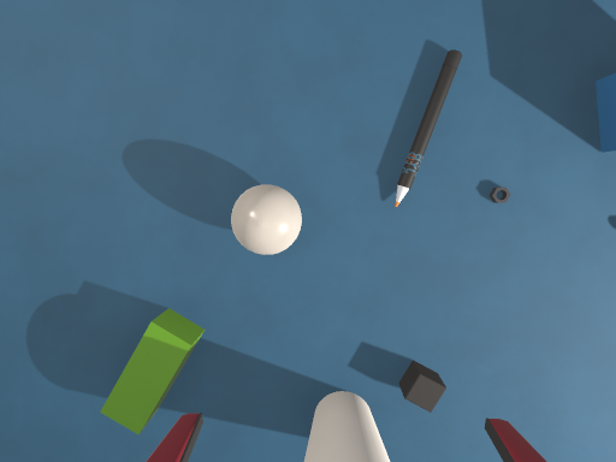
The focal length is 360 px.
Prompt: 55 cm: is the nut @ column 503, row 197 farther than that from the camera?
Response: No.

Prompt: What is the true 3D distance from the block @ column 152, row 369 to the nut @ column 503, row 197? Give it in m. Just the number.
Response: 0.332

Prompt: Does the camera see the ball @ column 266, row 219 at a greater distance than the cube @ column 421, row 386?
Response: No.

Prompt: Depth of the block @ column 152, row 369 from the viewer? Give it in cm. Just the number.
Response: 30.3

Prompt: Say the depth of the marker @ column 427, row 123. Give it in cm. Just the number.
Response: 29.0

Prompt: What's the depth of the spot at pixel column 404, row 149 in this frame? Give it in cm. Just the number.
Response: 30.5

